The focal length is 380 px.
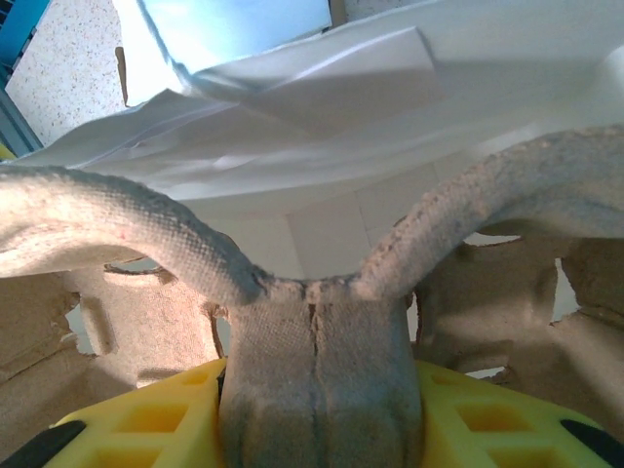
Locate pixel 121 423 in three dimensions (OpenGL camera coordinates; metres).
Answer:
(-0.032, -0.031, -0.064)

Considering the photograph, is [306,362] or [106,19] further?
[106,19]

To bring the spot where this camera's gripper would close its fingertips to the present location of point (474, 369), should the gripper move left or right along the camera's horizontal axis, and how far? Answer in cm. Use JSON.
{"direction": "right", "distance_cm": 4.0}

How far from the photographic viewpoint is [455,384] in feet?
0.25

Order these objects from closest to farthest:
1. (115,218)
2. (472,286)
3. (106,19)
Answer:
(115,218), (472,286), (106,19)

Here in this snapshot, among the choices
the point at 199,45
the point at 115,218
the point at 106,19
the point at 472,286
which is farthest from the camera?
the point at 106,19

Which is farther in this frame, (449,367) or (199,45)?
(199,45)

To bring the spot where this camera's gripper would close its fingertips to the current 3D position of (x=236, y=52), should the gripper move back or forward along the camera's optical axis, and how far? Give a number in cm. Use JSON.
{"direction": "forward", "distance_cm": 21.0}

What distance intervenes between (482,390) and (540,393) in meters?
0.04

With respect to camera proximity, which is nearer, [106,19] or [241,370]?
[241,370]

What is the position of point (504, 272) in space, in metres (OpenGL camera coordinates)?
(0.045, -0.008, -0.090)

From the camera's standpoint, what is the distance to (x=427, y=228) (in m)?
0.06

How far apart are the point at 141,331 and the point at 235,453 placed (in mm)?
54

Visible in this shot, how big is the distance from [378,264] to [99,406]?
56 mm

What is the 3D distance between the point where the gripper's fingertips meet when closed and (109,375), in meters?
0.07

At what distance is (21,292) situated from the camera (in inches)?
4.06

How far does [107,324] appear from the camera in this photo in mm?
110

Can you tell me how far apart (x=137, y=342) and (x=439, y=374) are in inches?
3.19

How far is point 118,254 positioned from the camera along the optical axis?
0.09m

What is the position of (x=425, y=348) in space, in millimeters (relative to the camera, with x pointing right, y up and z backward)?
(28, -27, -94)

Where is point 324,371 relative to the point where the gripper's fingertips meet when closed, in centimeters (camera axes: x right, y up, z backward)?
(0.0, 1.2, 2.9)

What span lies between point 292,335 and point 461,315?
0.156ft

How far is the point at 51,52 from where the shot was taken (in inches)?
18.56

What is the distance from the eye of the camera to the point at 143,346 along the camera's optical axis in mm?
107

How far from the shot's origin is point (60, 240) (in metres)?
0.07

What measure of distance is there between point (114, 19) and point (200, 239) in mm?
488

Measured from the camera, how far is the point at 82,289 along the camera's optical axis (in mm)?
109
